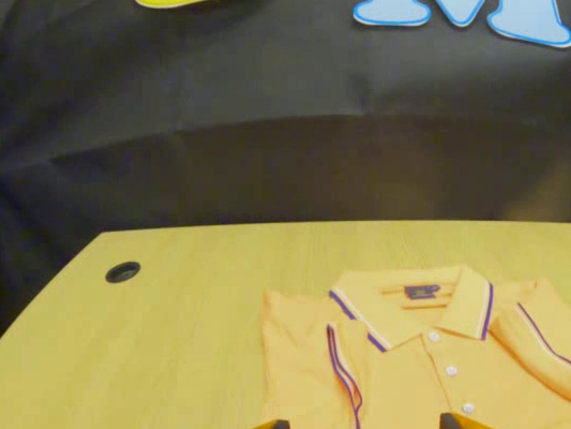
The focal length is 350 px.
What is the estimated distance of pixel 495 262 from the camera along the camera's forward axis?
0.383 m

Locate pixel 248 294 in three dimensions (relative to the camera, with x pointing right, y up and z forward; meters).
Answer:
(-0.045, -0.101, 0.382)

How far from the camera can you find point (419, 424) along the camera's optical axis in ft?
0.601

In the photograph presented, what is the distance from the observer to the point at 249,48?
49.8cm

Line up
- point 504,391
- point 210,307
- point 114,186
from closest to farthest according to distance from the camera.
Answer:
1. point 504,391
2. point 210,307
3. point 114,186

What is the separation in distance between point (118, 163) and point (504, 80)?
0.697 meters

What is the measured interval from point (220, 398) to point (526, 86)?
63.4cm

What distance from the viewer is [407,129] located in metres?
0.501

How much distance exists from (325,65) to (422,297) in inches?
16.10

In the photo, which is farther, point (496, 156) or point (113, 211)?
point (113, 211)

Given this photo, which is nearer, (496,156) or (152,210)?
(496,156)

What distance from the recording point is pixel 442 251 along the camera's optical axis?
0.423 meters

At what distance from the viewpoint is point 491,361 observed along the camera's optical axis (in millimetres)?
221

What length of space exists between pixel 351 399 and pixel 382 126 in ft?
1.456

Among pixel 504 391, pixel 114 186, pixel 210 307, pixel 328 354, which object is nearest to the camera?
pixel 504 391

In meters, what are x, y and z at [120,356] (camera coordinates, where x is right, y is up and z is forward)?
(-0.178, -0.150, 0.294)

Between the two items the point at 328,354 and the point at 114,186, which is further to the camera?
the point at 114,186

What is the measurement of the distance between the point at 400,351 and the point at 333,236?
0.859ft

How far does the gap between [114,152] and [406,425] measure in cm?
66.9

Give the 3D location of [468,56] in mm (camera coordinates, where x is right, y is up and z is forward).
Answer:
(263, 301, 435)

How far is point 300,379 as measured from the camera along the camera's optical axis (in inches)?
9.20

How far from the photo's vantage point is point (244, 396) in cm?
23.7

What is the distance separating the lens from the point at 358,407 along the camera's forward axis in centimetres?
20.6
